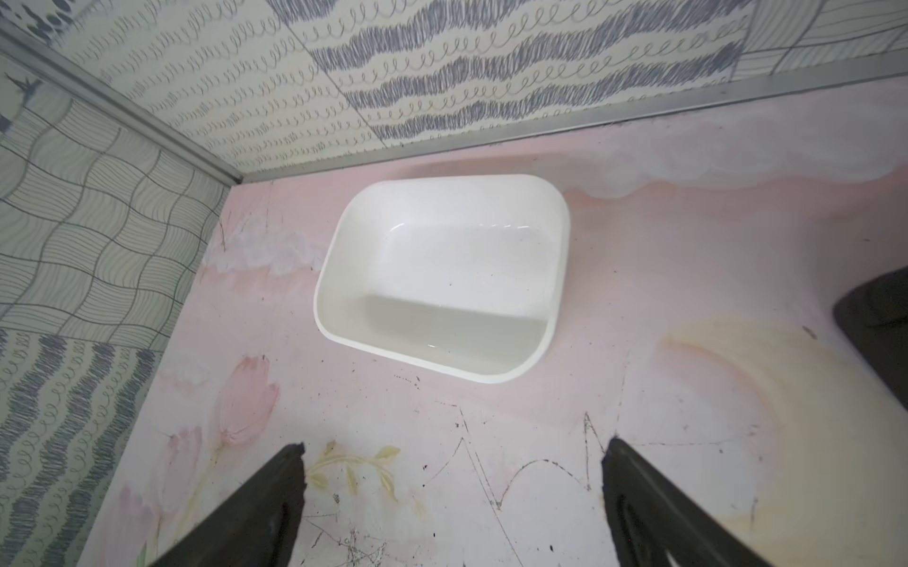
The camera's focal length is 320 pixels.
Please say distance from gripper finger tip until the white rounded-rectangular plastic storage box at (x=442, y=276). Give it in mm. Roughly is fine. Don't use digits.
two hundred sixty-four millimetres
